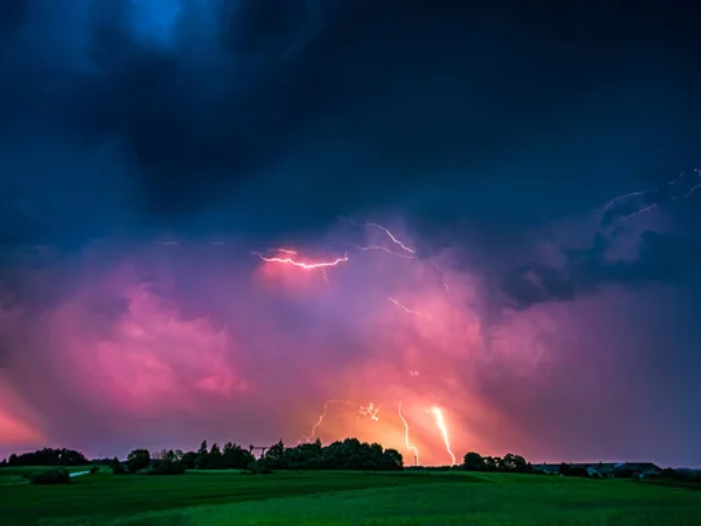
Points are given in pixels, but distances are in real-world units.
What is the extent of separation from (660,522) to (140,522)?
28.9 m

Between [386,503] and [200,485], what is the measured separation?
140 feet

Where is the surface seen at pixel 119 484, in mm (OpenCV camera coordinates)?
(-33604, 32552, 79613)

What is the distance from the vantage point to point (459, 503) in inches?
1407

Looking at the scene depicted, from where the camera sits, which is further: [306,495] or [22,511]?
[306,495]

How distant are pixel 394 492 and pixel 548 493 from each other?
13.2 m

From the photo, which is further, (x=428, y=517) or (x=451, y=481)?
(x=451, y=481)

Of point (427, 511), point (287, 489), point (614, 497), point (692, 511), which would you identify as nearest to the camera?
point (692, 511)

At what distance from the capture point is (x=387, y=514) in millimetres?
30464

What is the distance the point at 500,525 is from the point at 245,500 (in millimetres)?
29964

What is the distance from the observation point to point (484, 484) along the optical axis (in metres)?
60.2

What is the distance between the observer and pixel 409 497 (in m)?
42.1

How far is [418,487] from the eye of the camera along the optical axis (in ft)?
180

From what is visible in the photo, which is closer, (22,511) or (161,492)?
(22,511)

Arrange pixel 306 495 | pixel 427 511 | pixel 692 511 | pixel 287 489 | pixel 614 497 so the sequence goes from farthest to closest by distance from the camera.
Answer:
pixel 287 489, pixel 306 495, pixel 614 497, pixel 427 511, pixel 692 511

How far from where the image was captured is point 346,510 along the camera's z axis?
34.5 meters

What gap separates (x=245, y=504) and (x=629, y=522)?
28608 millimetres

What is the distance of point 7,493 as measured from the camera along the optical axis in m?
64.0

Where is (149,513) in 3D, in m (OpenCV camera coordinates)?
(-14.16, 17.79, 38.54)

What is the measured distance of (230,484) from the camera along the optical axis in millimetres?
73808

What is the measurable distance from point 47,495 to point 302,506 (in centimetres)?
3777

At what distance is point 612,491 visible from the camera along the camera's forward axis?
43998mm

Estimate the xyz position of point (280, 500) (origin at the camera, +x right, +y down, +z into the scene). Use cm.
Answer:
(-580, 1998, 4547)
